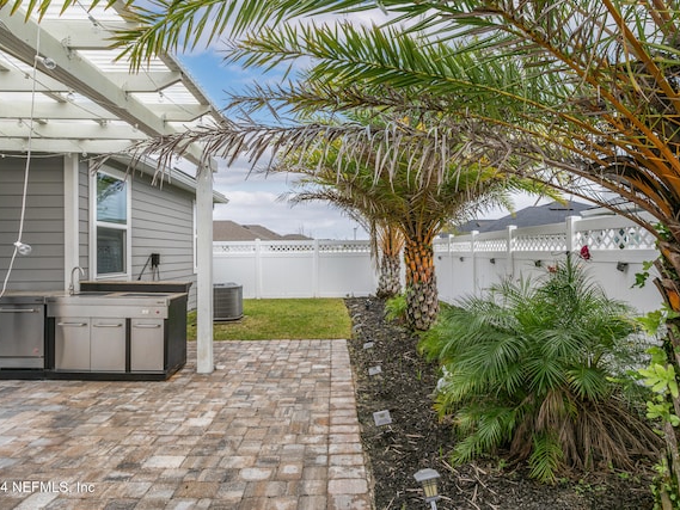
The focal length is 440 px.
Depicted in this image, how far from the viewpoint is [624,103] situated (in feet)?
6.45

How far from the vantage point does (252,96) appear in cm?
316

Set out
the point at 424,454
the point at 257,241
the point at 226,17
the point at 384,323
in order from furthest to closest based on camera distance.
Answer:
the point at 257,241 → the point at 384,323 → the point at 424,454 → the point at 226,17

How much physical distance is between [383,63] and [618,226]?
2.87 metres

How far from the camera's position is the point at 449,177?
4802 millimetres

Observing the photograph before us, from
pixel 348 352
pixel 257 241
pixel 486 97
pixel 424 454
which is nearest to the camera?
pixel 486 97

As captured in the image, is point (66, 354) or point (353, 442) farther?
point (66, 354)

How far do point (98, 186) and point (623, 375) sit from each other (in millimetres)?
6655

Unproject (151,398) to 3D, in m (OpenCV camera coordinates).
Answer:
(-1.91, 1.45, 4.50)

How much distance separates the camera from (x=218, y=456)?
3.23m

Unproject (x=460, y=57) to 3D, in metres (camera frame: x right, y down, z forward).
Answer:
(0.72, -1.17, 2.60)

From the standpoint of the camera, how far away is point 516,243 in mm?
6390

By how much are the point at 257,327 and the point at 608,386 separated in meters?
6.51

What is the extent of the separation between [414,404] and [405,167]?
2.46 metres

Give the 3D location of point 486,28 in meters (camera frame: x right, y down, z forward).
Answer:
(0.56, -0.87, 1.67)

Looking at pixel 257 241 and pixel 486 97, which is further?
pixel 257 241

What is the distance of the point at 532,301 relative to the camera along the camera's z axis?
322cm

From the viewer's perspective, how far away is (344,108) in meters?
2.85

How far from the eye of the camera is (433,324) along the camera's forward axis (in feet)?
20.5

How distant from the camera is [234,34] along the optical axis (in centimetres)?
214

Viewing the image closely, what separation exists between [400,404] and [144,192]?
20.1ft

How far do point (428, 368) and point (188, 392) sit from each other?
2.67 metres

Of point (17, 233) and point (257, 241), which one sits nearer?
point (17, 233)
